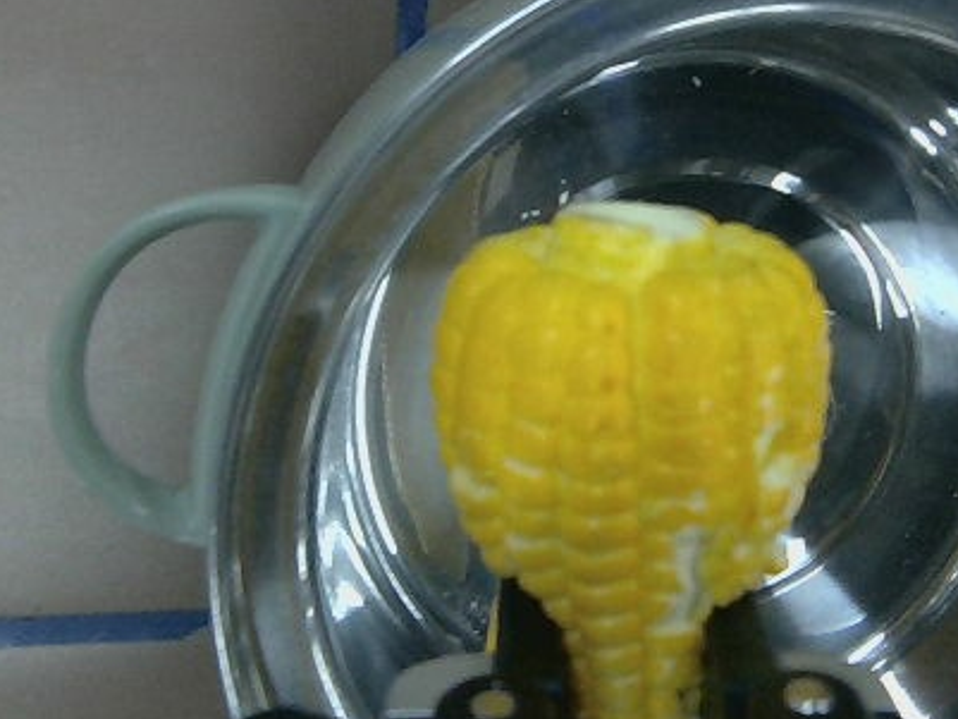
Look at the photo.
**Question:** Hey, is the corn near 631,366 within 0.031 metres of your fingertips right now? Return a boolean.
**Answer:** false

